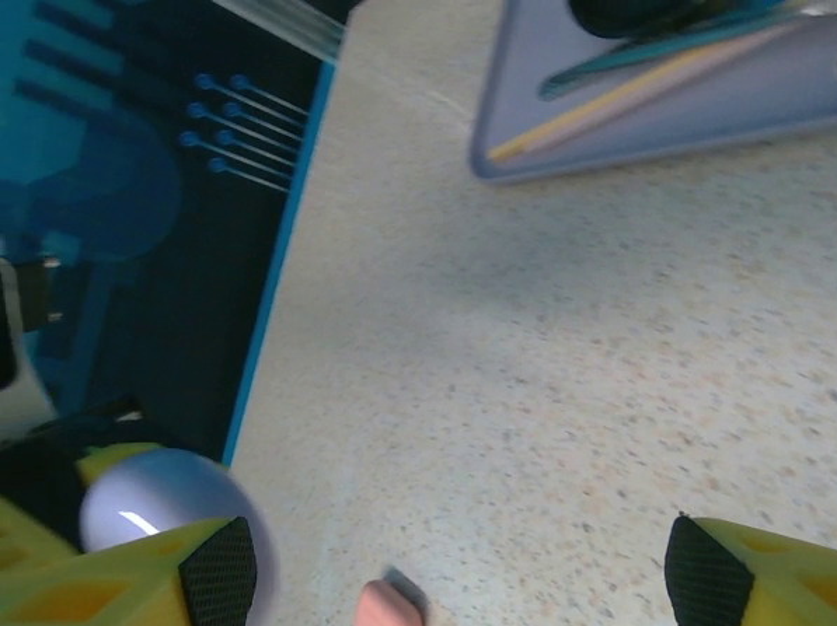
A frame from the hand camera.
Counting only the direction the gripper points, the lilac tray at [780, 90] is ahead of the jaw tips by 18.8 cm.
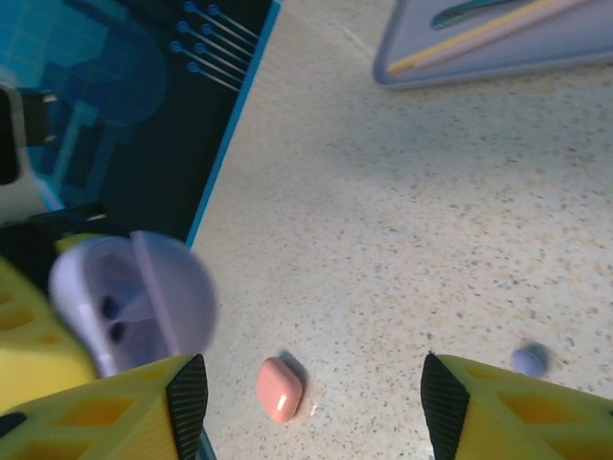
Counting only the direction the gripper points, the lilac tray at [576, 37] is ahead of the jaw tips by 18.9 cm.
